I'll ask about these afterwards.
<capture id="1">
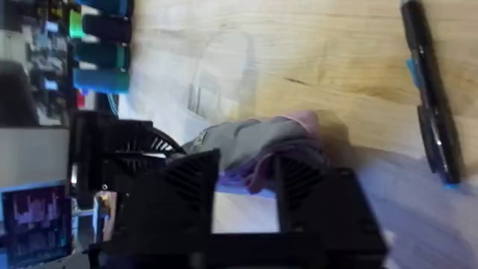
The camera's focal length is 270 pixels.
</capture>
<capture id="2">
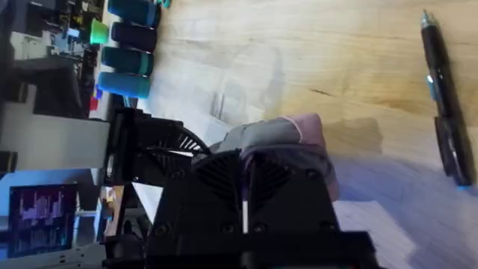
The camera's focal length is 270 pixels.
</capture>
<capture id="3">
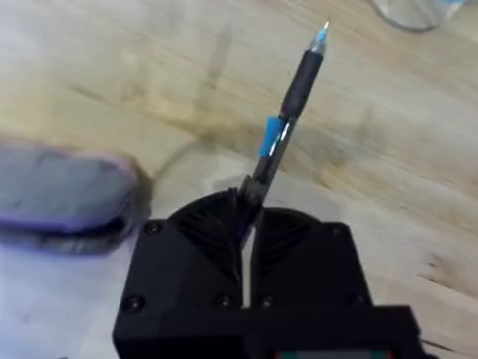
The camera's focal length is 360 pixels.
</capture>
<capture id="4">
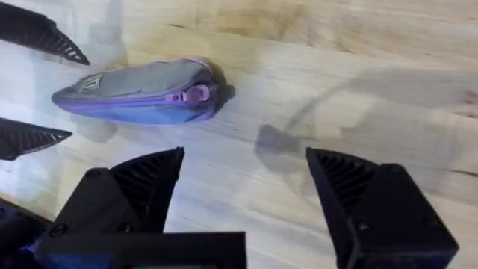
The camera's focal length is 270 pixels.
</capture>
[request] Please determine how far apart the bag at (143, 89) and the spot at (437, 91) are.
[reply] 32 cm
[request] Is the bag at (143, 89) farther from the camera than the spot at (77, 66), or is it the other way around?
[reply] the spot at (77, 66)
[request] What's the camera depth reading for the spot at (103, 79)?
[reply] 35 cm
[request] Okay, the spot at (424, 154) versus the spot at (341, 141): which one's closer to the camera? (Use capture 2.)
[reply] the spot at (424, 154)
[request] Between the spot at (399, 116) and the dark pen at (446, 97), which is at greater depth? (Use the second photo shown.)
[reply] the spot at (399, 116)
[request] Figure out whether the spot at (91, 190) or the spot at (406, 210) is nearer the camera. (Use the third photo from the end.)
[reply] the spot at (406, 210)
